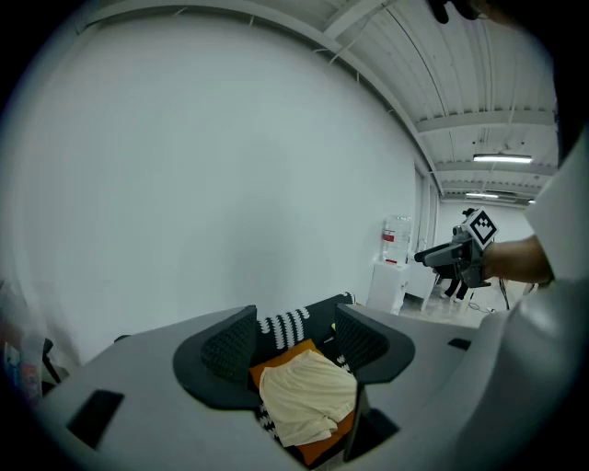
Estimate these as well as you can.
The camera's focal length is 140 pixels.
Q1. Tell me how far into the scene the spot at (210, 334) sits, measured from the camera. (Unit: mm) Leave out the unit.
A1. 62

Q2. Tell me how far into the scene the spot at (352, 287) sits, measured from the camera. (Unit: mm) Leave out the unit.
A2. 1137

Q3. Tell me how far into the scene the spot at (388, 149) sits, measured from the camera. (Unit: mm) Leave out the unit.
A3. 1323

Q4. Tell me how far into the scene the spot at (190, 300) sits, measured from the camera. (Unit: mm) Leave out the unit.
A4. 525

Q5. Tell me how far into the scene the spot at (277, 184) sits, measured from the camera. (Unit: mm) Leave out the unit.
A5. 697

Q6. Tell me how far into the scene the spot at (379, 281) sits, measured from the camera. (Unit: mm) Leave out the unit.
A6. 1232

